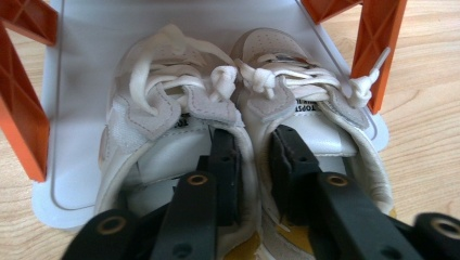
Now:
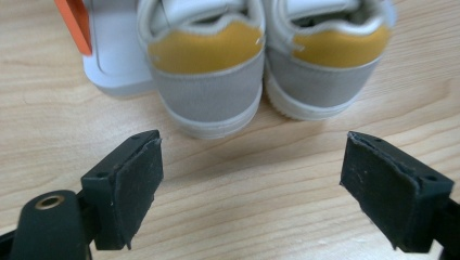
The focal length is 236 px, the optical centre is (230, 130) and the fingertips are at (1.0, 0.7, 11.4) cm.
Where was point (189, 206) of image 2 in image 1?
out of view
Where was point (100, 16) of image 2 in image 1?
[65, 127]
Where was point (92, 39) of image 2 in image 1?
[50, 158]
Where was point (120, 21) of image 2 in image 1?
[88, 131]
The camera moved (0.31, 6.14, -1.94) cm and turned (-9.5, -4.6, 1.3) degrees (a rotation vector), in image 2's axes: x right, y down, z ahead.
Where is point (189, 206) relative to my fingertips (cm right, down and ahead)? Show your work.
Match in image 1: out of view, so can't triangulate
Estimated depth ≈ 14.7 cm
Right of the camera = (x - centre x) · depth / focal length = (189 - 230) · 14.7 / 236 = -2.6 cm
Down from the camera = (y - centre y) · depth / focal length = (206 - 130) · 14.7 / 236 = 4.7 cm
Offset = (right, down, depth) - fingertips = (-2.6, 4.7, 14.7) - (1.0, 0.7, 11.4) = (-3.6, 4.0, 3.3) cm
Would closing now pinch that exact spot? no
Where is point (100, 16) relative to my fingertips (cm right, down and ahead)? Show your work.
Match in image 1: (65, 127)
Lens distortion: small
Without the rotation = (65, 127) rotated by (9.5, 4.6, -1.3) degrees = (89, 92)
Shift in y = 92 - 16 = 76 px
Pixels from centre = 92 - 130 = -38 px
Depth = (focal length · move down - pixels from centre · move ahead) / shift = (236 · 6.14 - (-38) · (-1.94)) / 76 = (1449.04 - 73.72) / 76 = 1375.32 / 76 = 18.1 cm
Right of the camera = (x - centre x) · depth / focal length = (100 - 230) · 18.1 / 236 = -10.0 cm
Down from the camera = (y - centre y) · depth / focal length = (16 - 130) · 18.1 / 236 = -8.7 cm
Offset = (right, down, depth) - fingertips = (-10.0, -8.7, 18.1) - (1.0, 0.7, 11.4) = (-11.0, -9.4, 6.7) cm
Would closing now pinch that exact spot? no
